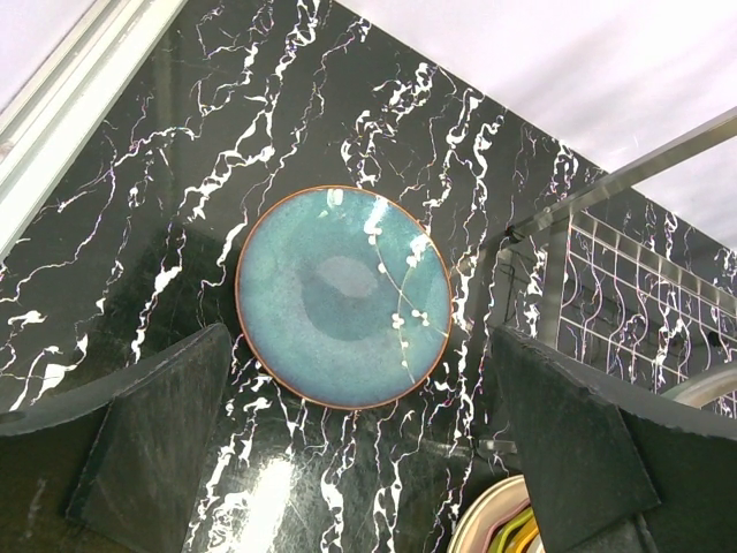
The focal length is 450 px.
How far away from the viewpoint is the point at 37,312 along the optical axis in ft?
1.135

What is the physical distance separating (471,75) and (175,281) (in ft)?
1.497

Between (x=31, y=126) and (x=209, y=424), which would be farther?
(x=31, y=126)

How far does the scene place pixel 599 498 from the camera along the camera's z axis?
0.083m

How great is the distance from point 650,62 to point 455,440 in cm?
47.2

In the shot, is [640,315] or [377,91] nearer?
[377,91]

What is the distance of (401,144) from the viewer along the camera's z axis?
0.529 metres

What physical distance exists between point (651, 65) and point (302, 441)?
1.818 ft

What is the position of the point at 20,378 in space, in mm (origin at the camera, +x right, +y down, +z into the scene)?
(-261, 73, 331)

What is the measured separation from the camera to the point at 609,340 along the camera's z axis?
0.575m

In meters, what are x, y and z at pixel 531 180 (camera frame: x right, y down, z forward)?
(0.216, -0.134, 0.599)

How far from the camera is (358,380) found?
0.412m

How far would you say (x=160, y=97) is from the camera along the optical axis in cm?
43.1

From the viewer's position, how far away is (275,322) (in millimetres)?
400

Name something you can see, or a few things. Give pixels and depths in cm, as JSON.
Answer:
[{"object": "sprig", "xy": [397, 322], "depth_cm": 45.2}]

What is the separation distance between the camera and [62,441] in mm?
66

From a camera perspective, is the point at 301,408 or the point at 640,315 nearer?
the point at 301,408

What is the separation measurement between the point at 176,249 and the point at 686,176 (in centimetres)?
67.8
